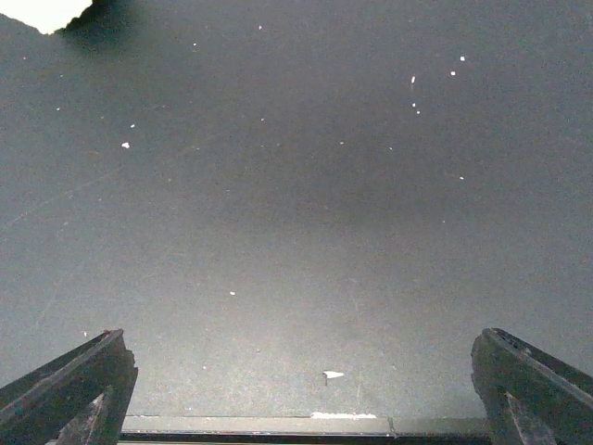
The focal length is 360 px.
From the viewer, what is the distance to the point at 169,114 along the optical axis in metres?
0.31

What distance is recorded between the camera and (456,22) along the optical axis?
285 mm

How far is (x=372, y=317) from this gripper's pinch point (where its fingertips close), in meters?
0.18

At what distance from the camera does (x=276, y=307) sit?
0.28 meters

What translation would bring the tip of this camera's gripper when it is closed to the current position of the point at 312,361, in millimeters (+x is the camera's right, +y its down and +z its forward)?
(12, 69, 173)

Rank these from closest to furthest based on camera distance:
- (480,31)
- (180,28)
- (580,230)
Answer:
1. (580,230)
2. (480,31)
3. (180,28)

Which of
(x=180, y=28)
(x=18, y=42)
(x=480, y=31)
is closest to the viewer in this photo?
(x=480, y=31)

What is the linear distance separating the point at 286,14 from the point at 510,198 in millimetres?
234

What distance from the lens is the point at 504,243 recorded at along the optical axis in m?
0.26

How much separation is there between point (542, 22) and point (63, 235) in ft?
1.40

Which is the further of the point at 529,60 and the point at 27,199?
the point at 27,199

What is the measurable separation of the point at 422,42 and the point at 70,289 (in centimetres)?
35.4

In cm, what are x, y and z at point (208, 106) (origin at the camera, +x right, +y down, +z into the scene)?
(-7.1, -10.0, 30.7)

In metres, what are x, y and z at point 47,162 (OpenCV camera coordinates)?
(-0.221, -0.055, 0.324)

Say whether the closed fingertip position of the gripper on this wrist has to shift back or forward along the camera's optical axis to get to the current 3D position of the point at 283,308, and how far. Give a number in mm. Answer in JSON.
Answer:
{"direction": "forward", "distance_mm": 181}

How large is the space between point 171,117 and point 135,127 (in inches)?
1.35

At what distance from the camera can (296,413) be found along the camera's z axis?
0.874 feet

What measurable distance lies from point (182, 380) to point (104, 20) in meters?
0.33

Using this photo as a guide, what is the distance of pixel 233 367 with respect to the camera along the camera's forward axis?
277mm

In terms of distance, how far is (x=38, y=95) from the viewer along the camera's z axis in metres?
0.34

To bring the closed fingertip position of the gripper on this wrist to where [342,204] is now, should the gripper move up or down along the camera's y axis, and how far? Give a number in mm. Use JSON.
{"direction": "up", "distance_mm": 48}

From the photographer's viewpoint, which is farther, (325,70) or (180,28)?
(180,28)

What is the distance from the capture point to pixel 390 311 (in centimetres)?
26.5

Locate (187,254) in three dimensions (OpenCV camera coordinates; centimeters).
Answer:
(-8.5, 2.5, 29.4)

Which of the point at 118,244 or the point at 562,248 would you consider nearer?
the point at 562,248

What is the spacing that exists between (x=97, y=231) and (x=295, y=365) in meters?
0.20

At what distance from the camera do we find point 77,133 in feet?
1.06
